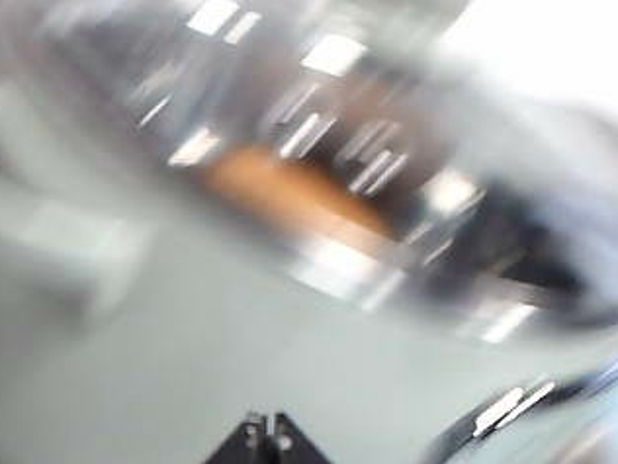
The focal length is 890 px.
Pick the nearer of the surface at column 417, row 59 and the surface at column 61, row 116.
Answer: The surface at column 61, row 116.
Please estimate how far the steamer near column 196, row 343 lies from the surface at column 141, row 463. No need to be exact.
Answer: 4 cm.
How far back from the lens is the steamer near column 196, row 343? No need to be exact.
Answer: 22 cm.
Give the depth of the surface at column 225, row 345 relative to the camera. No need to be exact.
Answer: 22 cm.
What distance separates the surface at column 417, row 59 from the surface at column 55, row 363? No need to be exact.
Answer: 14 cm.
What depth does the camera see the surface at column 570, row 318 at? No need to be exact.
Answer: 24 cm.
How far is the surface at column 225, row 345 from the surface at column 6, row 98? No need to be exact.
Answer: 9 cm.
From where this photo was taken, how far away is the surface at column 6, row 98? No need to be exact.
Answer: 24 cm.
